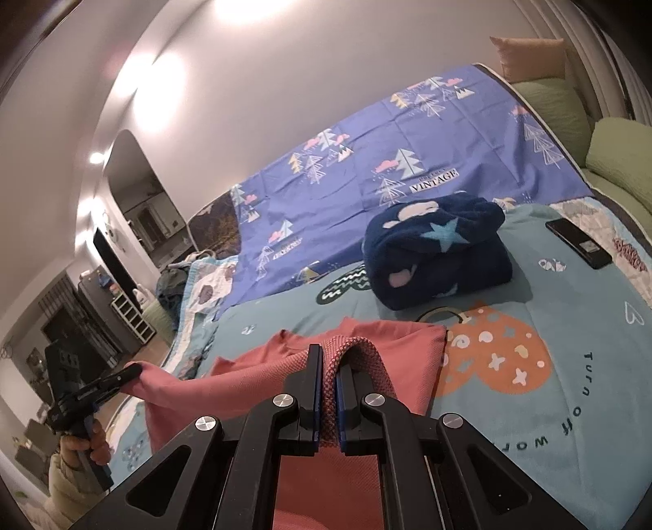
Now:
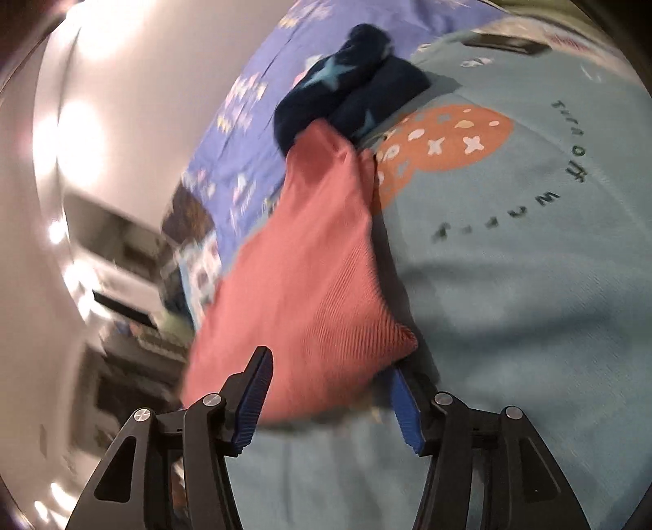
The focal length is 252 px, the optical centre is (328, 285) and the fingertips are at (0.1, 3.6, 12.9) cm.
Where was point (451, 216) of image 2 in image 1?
[485, 430]
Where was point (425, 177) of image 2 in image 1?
[479, 386]
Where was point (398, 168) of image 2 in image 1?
[462, 362]
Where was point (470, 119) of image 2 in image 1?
[527, 347]
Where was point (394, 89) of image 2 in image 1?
[484, 275]
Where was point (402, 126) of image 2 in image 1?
[477, 318]
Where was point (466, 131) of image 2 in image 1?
[520, 361]
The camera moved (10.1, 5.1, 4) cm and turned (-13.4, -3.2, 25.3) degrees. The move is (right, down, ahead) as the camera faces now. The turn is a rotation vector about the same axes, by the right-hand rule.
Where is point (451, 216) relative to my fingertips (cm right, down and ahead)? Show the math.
In image 1: (485, 430)
Lens distortion: too large to triangulate
Depth ≈ 11.7 cm
Right of the camera ≈ 6.4 cm
Down from the camera ≈ -3.6 cm
From the fingertips = (right, down, depth) − fingertips = (6.4, -3.6, 11.7) − (0.1, 3.6, 12.9) = (6.3, -7.2, -1.2) cm
Would the fingertips close on that exact spot? no
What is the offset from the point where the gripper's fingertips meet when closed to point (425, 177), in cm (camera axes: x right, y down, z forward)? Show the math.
In image 1: (479, 386)
Lens distortion: too large to triangulate
Depth ≈ 14.5 cm
Right of the camera ≈ 6.4 cm
Down from the camera ≈ -7.1 cm
From the fingertips = (right, down, depth) − fingertips = (6.4, -7.1, 14.5) − (0.1, 3.6, 12.9) = (6.3, -10.7, 1.6) cm
Would the fingertips close on that exact spot? no
